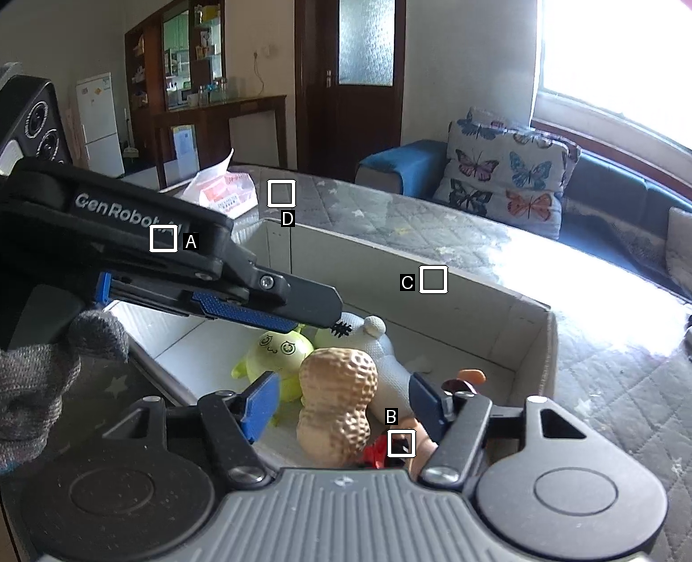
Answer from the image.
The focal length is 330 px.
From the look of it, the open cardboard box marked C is 255 mm from the camera.
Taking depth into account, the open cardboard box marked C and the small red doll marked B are 147 mm apart.
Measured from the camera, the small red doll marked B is 137 mm away.
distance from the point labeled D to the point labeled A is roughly 527 mm
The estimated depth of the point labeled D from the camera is 582 mm.
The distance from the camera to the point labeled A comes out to 81 mm.
